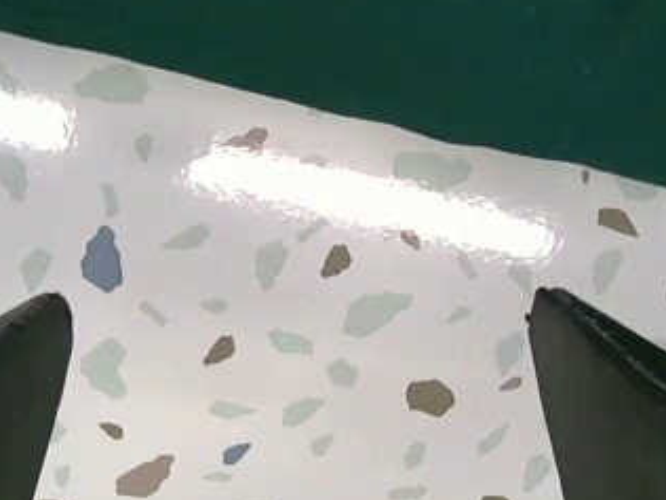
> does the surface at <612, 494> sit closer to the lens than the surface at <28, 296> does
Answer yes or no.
Yes.
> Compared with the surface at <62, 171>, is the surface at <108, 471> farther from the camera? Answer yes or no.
Yes.
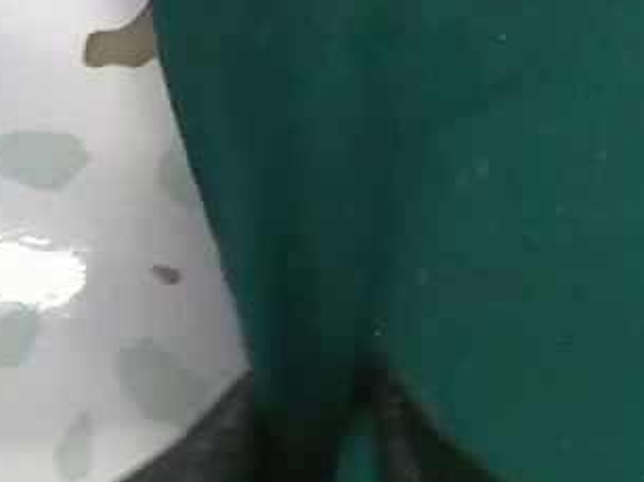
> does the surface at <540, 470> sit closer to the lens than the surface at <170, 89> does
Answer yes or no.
No.
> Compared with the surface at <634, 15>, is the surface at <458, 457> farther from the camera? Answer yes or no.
No.
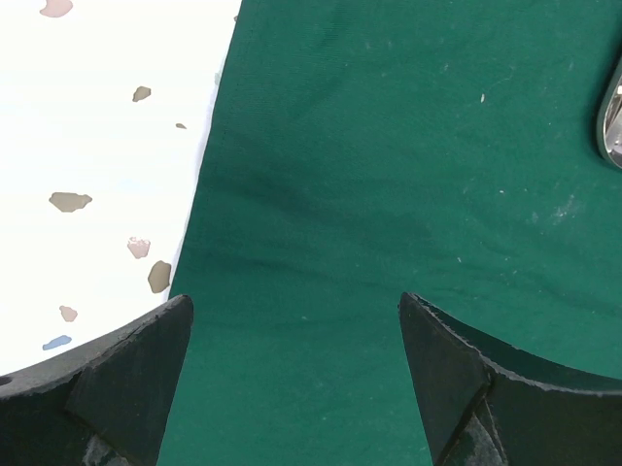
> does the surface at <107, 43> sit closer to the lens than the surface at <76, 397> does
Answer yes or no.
No.
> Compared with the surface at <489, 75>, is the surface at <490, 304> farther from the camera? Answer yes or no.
Yes.
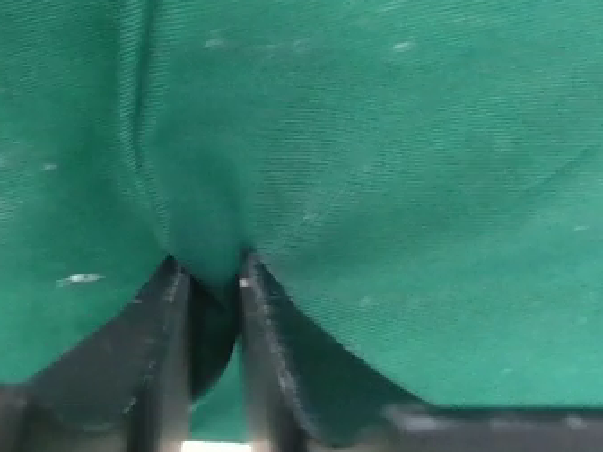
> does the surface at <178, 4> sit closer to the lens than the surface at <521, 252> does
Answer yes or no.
Yes.
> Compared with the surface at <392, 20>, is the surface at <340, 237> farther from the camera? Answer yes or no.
Yes.
